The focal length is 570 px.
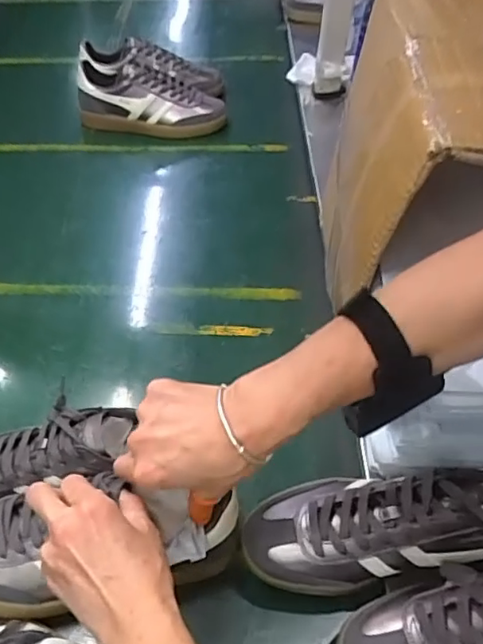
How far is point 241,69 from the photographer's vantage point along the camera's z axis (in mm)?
1184

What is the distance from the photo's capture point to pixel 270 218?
83.3 centimetres

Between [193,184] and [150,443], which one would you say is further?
[193,184]

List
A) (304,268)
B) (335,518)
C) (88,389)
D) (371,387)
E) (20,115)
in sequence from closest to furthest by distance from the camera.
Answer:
(371,387)
(335,518)
(88,389)
(304,268)
(20,115)

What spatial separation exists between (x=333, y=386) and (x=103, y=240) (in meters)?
0.53

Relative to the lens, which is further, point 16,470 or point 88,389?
point 88,389

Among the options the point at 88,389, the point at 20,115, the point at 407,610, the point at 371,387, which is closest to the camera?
the point at 371,387

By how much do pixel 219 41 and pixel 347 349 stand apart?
1.23 metres

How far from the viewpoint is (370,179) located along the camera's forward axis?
0.51 m

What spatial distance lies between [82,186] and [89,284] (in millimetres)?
236

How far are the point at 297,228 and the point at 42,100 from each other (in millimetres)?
728

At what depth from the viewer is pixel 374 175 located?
19.77 inches

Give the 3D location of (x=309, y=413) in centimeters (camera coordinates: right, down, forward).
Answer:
(4.2, 5.9, 36.0)

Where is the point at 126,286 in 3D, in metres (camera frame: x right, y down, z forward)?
(-0.155, -0.045, 0.740)

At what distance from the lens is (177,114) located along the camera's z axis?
39.57 inches

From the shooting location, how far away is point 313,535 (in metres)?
0.45

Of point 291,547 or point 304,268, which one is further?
point 304,268

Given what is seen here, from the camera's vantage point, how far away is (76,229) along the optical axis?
2.722ft

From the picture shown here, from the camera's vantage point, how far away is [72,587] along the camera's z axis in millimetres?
340

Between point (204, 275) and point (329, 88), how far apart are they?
0.48 meters

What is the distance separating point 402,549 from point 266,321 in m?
0.34

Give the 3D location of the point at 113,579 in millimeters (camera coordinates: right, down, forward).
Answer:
(-80, 159, 335)

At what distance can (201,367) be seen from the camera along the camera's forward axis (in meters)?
0.67
